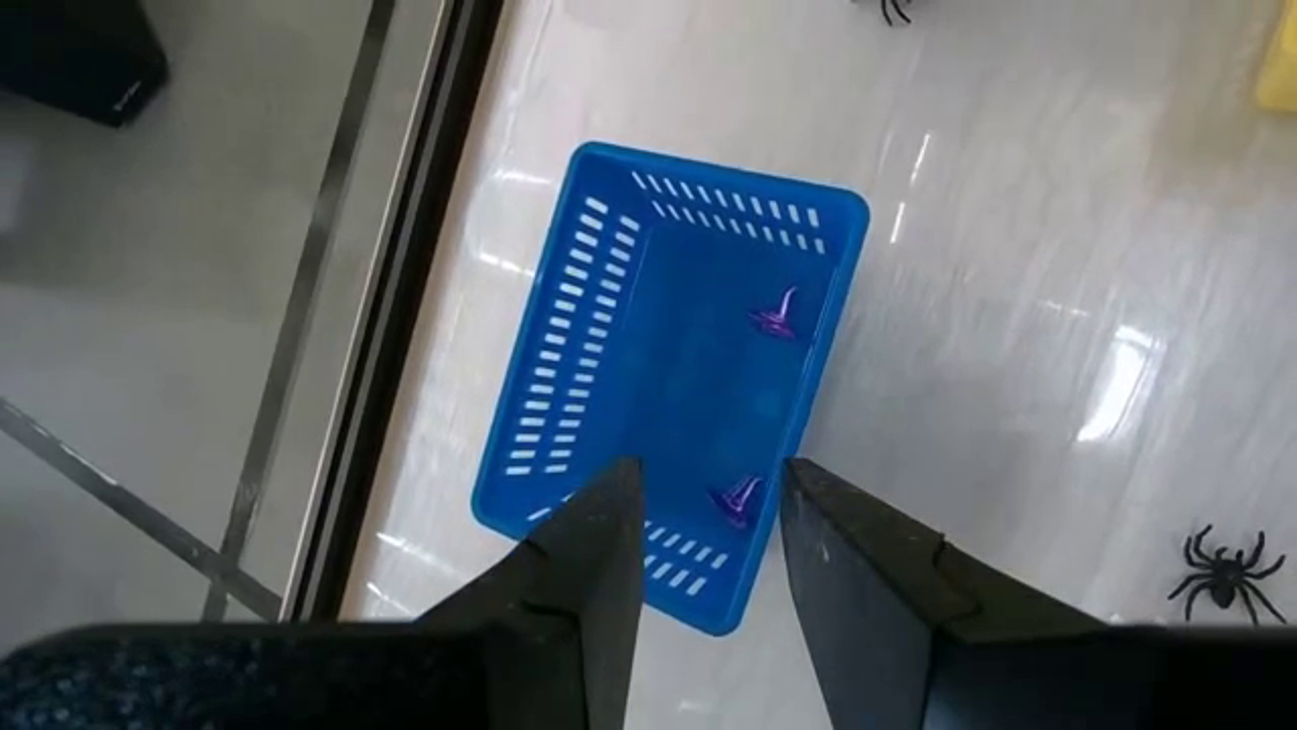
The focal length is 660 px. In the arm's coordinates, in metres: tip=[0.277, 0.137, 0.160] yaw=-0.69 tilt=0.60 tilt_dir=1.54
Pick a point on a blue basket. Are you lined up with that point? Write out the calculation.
Blue basket: at (663, 376)
Spot straight below the gripper: (844, 464)
Gap right in the image ≈ -0.075 m
Gap up in the image ≈ 0.039 m
Image right, in the arm's axes = (cos(yaw), sin(yaw)) = (cos(-0.69), sin(-0.69)) = (0.771, -0.637)
Image up, in the arm's axes = (-sin(yaw), cos(yaw)) = (0.637, 0.771)
Move = gap right × image right + gap up × image up = -0.075 × (0.771, -0.637) + 0.039 × (0.637, 0.771) = (-0.033, 0.078) m
Goal = tip + move = (0.277, 0.137) + (-0.033, 0.078) = (0.244, 0.215) m
Distance to move = √((-0.033)² + 0.078²) = 0.085 m
Lined up (within 0.02 m)? 0.085 ≥ 0.02, so no
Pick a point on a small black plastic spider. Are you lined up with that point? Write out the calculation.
Small black plastic spider: at (1227, 576)
Spot straight below the gripper: (844, 464)
Gap right in the image ≈ 0.120 m
Gap up in the image ≈ -0.036 m
Image right, in the arm's axes = (cos(yaw), sin(yaw)) = (cos(-0.69), sin(-0.69)) = (0.771, -0.637)
Image up, in the arm's axes = (-sin(yaw), cos(yaw)) = (0.637, 0.771)
Move = gap right × image right + gap up × image up = 0.120 × (0.771, -0.637) + (-0.036) × (0.637, 0.771) = (0.070, -0.104) m
Goal = tip + move = (0.277, 0.137) + (0.070, -0.104) = (0.347, 0.033) m
Distance to move = √(0.070² + (-0.104)²) = 0.125 m
Lined up (within 0.02 m)? 0.125 ≥ 0.02, so no
